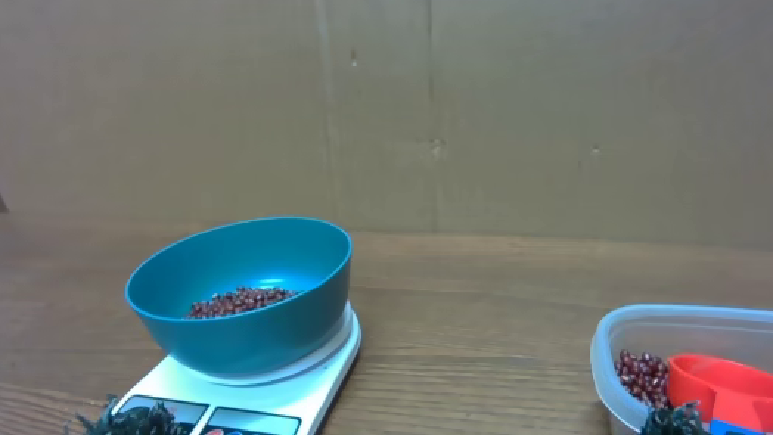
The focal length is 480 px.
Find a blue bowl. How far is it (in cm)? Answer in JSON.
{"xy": [286, 252], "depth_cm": 44.5}
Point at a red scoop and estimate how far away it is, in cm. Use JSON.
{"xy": [745, 398], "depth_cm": 24.4}
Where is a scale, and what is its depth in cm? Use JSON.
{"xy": [251, 418], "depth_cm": 32.8}
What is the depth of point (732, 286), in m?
0.48
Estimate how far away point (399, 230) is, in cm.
66.9
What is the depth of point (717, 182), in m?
0.54
